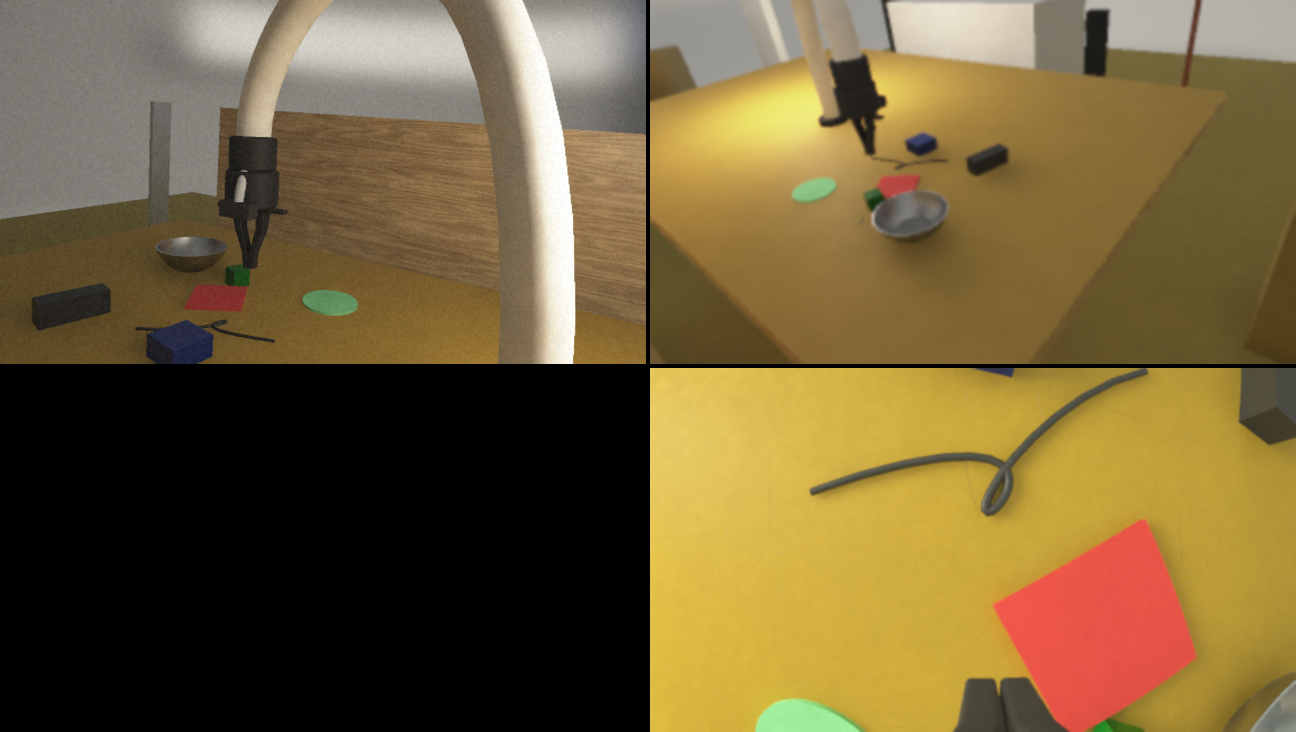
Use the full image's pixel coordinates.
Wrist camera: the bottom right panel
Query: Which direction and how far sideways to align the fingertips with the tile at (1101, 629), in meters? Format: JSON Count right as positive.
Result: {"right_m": 0.057}
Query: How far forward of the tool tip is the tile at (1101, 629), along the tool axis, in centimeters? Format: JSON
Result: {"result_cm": 6.0}
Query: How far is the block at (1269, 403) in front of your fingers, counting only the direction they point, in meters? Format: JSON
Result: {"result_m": 0.035}
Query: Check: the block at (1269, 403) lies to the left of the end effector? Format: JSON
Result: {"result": false}
